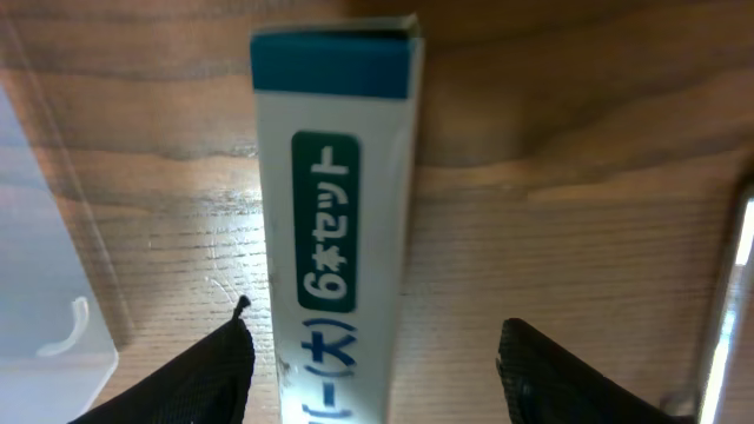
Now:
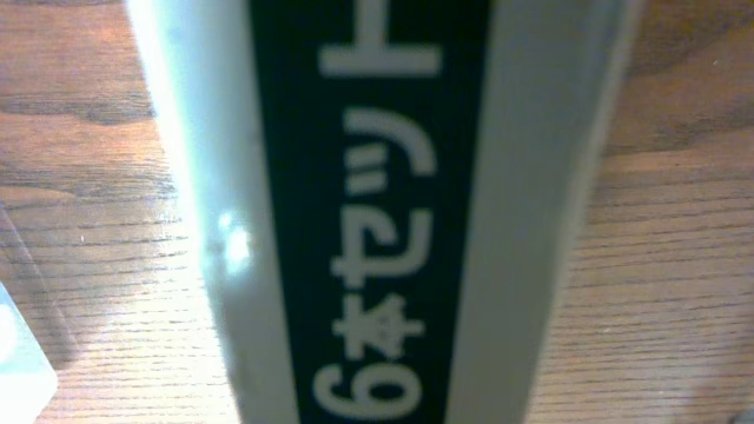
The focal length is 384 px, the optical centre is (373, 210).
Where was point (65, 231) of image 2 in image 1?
[138, 239]
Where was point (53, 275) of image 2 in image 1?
[124, 273]
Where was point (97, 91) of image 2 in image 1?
[174, 138]
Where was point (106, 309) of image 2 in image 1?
[161, 301]
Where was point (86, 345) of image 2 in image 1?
[142, 331]
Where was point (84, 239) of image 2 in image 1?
[151, 245]
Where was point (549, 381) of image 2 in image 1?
hidden
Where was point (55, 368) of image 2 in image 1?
[117, 349]
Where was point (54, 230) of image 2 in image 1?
[129, 238]
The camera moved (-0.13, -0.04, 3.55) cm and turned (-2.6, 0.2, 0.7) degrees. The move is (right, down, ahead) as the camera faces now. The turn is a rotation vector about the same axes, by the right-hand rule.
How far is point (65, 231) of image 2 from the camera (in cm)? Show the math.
Same point in image 1: (138, 239)
Lens distortion: small
Without the rotation = (138, 239) rotated by (2.6, -0.2, -0.7) degrees = (137, 224)
Parallax in x = 137 - 65 = 72 px
Pixels from centre = 137 - 373 = -236 px
Depth = (focal length · move right - pixels from centre · move ahead) / parallax = (384 · (-0.13) - (-236) · 3.55) / 72 = (-49.92 - (-837.8)) / 72 = 787.88 / 72 = 10.9 cm
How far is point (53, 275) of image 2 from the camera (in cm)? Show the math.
Same point in image 1: (124, 273)
Lens distortion: small
Without the rotation = (124, 273) rotated by (2.6, -0.2, -0.7) degrees = (124, 258)
Parallax in x = 124 - 53 = 71 px
Pixels from centre = 124 - 373 = -249 px
Depth = (focal length · move right - pixels from centre · move ahead) / parallax = (384 · (-0.13) - (-249) · 3.55) / 71 = (-49.92 - (-883.95)) / 71 = 834.03 / 71 = 11.7 cm
